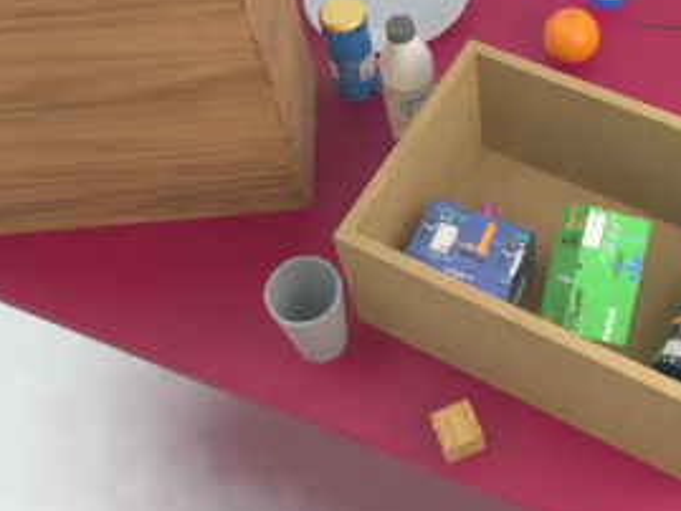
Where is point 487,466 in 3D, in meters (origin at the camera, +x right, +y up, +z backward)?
(0.139, -0.196, -0.984)

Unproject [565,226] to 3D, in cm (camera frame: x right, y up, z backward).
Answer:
(21.5, 2.7, -97.0)

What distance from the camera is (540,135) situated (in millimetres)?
1070

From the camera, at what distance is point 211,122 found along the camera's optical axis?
1.016 metres

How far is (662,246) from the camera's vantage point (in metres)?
1.059

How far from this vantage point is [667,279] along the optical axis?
40.95 inches

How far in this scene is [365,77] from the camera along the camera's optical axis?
1.180 metres

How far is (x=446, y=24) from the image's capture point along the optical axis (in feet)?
4.060

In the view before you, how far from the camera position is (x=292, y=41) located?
109.5 cm

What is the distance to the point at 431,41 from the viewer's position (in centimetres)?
124.7

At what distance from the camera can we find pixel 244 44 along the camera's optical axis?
35.97 inches
